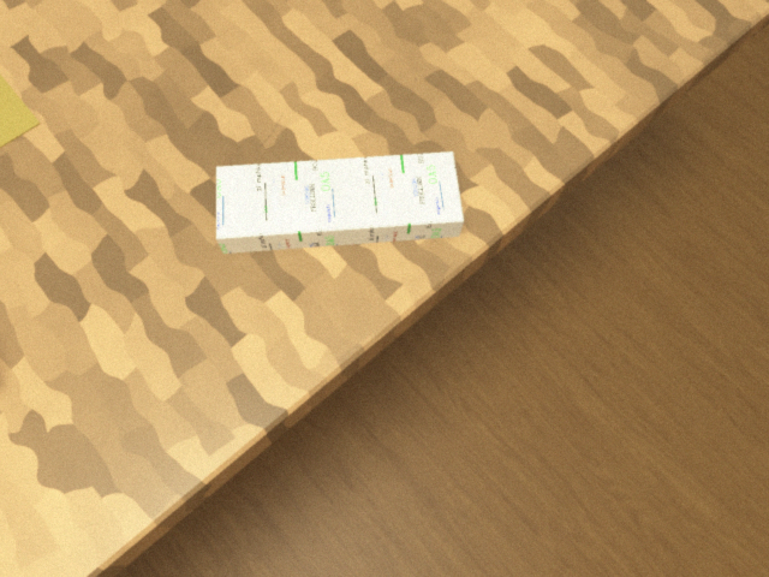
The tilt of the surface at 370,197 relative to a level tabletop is 0 degrees.
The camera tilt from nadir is 21 degrees.
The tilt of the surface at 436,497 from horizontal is 0 degrees.
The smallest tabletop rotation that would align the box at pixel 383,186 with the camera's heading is 80 degrees.
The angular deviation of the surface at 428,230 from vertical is 0 degrees.
